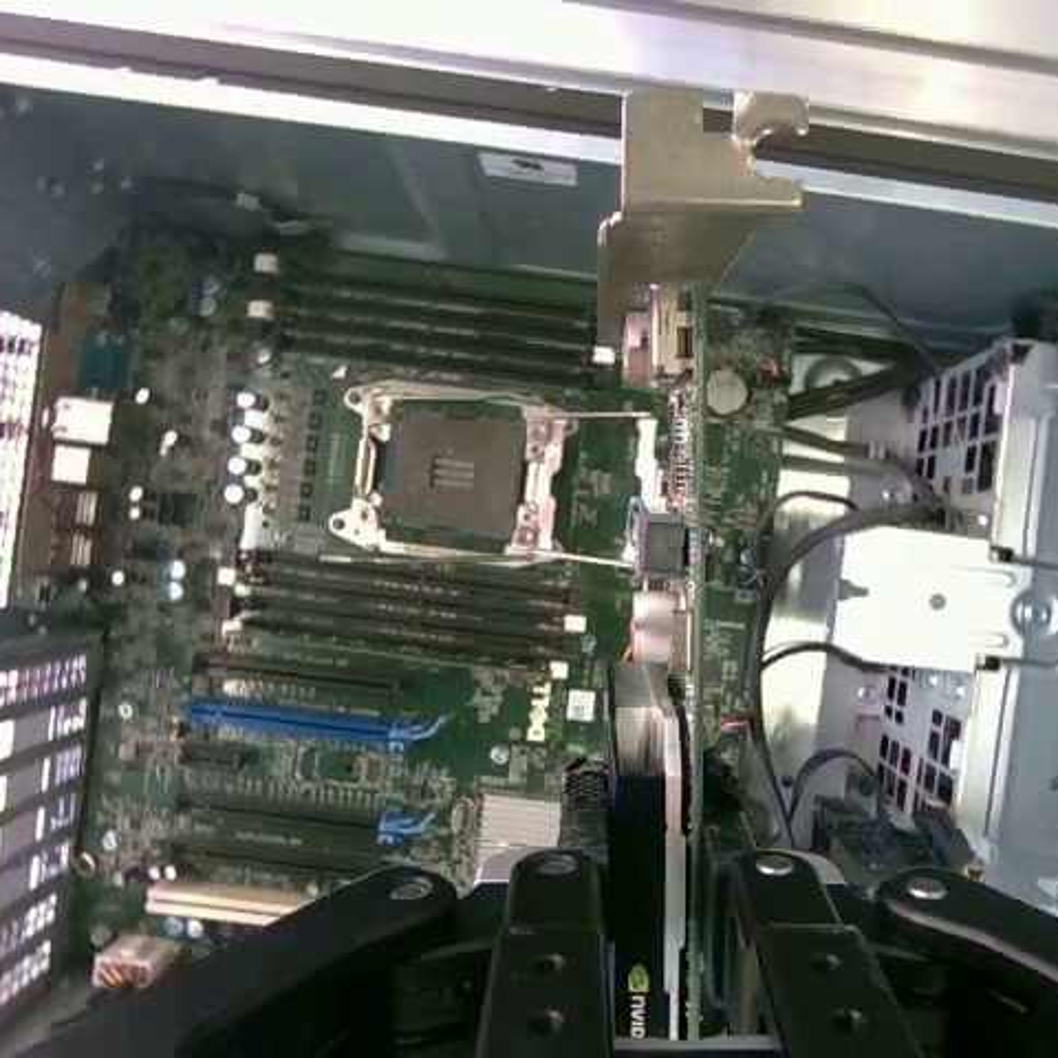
<question>How much jaw opening does the CPU socket require?</question>
<answer>Approximately 8.5 cm</answer>
